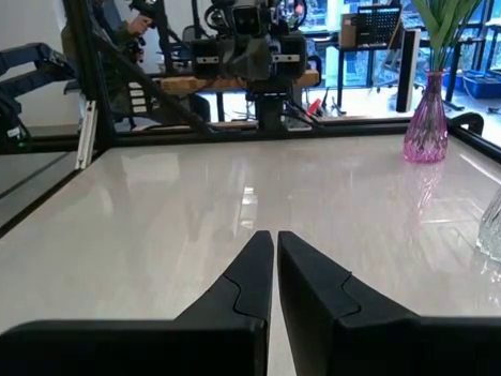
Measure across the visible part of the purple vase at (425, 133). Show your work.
Actual size ≈ 11.9 cm
Endpoints: (425, 90), (425, 162)
Size in pixels = 162 - 90 = 72 px
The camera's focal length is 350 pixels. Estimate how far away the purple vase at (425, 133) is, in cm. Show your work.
Distance = focal length × actual size / size in pixels = 350 × 11.9 / 72 = 57.8 cm
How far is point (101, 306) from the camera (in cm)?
32.0
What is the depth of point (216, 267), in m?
0.36
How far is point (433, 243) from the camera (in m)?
0.38
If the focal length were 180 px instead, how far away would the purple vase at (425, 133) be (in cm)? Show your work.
Distance = focal length × actual size / size in pixels = 180 × 11.9 / 72 = 29.8 cm
